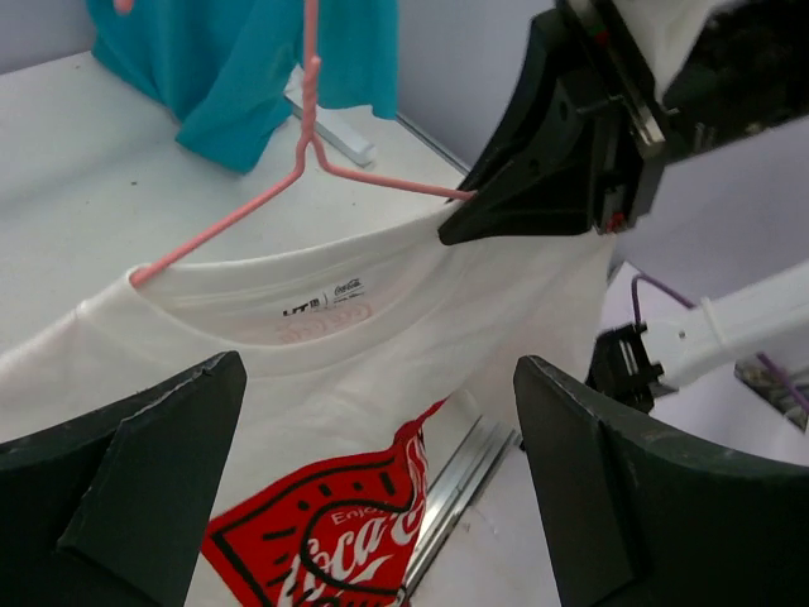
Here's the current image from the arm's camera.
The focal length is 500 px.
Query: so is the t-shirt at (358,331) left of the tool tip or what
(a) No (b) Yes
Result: (b) Yes
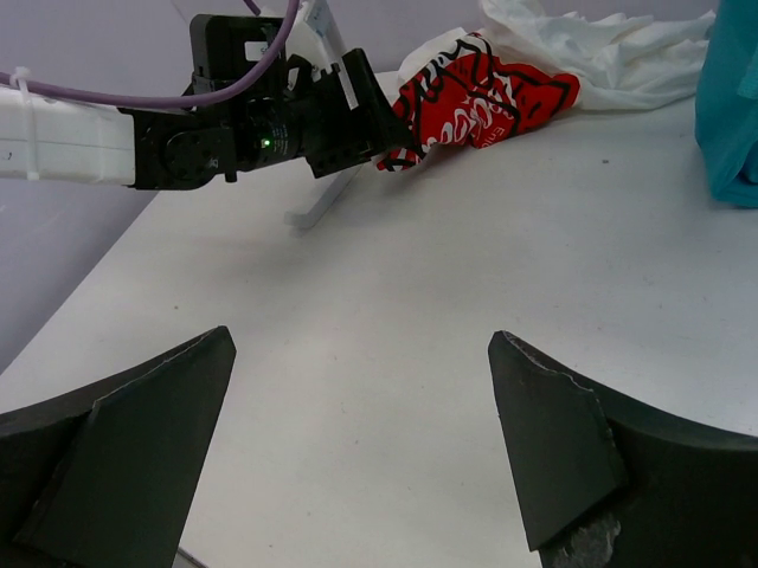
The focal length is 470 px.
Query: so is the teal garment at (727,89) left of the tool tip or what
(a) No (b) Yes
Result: (a) No
